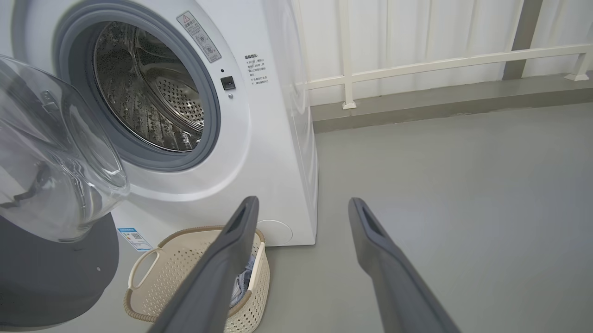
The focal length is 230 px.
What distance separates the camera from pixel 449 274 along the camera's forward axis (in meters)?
0.482

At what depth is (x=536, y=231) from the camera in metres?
0.516

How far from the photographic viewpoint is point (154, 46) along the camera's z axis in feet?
2.065

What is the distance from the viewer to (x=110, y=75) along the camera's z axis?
53.6cm

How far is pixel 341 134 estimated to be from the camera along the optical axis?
114.7cm

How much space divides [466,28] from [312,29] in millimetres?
671

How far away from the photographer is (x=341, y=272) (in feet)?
1.762

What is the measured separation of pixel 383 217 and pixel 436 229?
13.2 centimetres

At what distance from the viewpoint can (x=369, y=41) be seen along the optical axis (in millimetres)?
1035

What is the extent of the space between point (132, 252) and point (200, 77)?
0.654 meters

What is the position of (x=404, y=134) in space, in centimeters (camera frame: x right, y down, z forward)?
(49.2, -14.6, 102.5)

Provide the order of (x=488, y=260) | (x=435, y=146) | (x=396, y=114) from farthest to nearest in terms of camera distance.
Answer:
(x=396, y=114) > (x=435, y=146) > (x=488, y=260)

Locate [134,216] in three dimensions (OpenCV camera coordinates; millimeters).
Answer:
(-427, 130, 597)

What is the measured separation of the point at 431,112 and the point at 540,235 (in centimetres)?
70.8

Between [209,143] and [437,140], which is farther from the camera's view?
[437,140]

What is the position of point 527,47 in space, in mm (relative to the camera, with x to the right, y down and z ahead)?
(1034, -537, 954)

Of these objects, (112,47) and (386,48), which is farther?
(386,48)

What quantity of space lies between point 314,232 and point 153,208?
41.0cm

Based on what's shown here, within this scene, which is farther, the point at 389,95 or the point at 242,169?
the point at 389,95

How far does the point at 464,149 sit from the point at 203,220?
3.059ft

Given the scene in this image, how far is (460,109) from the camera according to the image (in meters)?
1.044

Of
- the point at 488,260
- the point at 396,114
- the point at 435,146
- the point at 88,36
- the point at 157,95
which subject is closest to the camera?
the point at 88,36

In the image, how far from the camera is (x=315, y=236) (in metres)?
0.598
